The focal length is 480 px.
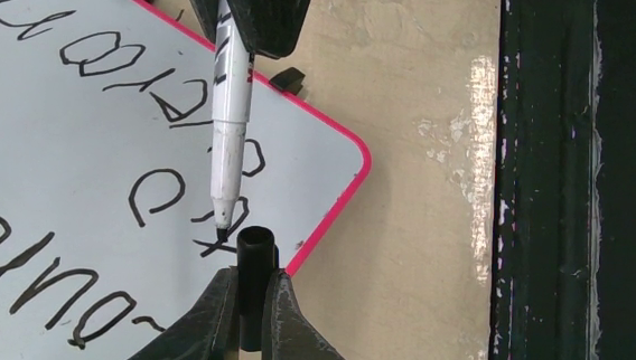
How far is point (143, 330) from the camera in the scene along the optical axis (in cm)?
22.3

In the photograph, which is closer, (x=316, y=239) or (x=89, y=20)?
(x=316, y=239)

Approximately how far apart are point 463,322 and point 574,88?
18.9 centimetres

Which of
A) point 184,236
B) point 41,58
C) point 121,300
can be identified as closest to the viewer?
point 121,300

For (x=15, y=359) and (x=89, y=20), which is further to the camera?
(x=89, y=20)

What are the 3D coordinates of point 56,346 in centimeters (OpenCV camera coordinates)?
(-12.0, 7.6, 20.7)

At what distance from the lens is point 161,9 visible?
1.306 feet

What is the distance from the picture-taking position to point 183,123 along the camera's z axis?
0.309 metres

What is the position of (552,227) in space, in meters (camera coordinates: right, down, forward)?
(0.165, 0.034, 0.350)

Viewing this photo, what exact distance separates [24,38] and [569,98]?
0.386m

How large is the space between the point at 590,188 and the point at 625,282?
6.8 centimetres

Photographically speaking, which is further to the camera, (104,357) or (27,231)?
(27,231)

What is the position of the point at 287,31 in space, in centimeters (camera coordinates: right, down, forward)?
(-0.8, -3.6, 11.9)

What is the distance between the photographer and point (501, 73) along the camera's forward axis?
37.7 centimetres

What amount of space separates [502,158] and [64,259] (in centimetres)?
30.0

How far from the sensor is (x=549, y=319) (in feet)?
1.113

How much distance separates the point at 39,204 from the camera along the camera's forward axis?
9.68 inches

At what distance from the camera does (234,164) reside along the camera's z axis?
4.86 inches

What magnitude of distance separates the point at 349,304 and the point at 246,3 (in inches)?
10.92

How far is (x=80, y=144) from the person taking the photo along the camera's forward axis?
0.907 ft

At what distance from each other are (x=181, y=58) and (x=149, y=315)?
7.61 inches

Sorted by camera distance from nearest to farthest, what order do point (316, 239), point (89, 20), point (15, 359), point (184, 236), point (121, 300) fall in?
point (15, 359) < point (121, 300) < point (184, 236) < point (316, 239) < point (89, 20)

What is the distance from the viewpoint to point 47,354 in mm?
204
